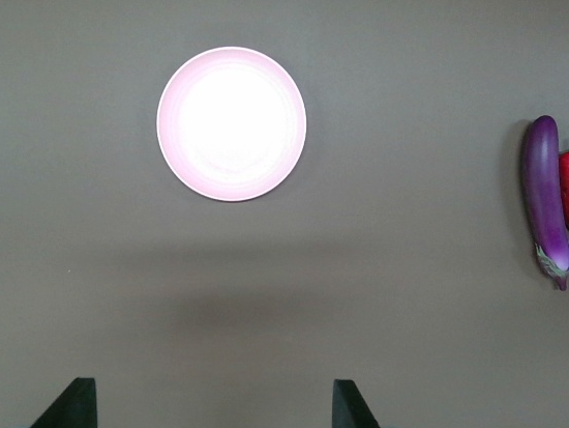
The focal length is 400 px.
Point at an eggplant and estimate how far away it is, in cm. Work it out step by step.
Pixel: (545, 200)
Opposite edges: (535, 120), (551, 277)
Apparent size = sqrt((551 - 535)^2 + (277 - 120)^2) = 158 px
Real size: about 22.3 cm
Depth = focal length * real size / apparent size = 400 * 22.3 / 158 = 56.5 cm
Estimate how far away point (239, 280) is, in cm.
58.9
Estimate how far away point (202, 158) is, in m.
0.548
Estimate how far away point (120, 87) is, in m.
0.542
